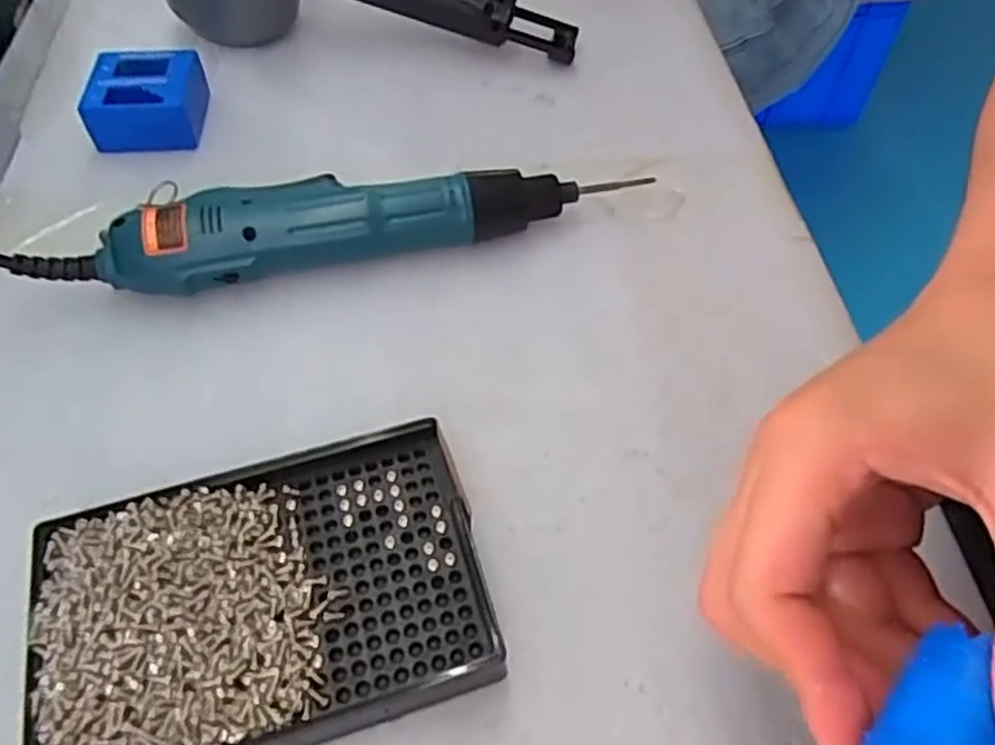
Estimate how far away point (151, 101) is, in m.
0.399
